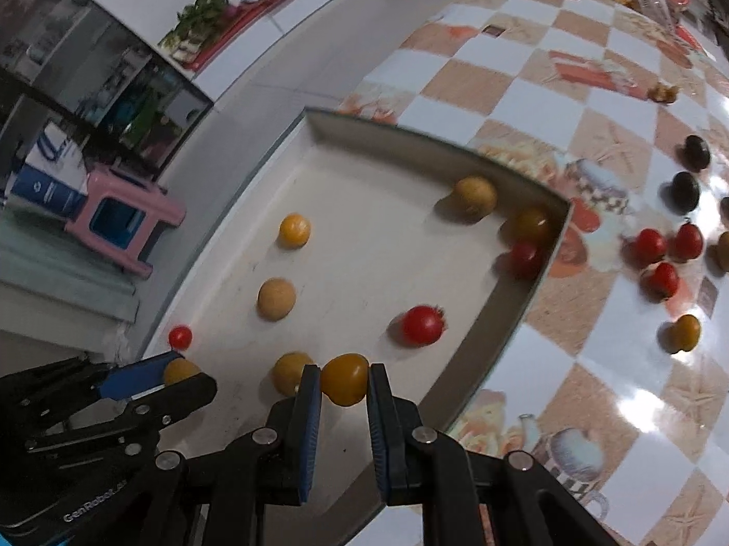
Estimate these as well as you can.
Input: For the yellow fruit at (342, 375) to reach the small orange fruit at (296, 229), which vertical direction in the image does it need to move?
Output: up
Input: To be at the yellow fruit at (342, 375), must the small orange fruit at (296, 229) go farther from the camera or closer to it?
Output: closer
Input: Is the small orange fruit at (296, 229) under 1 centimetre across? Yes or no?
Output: no
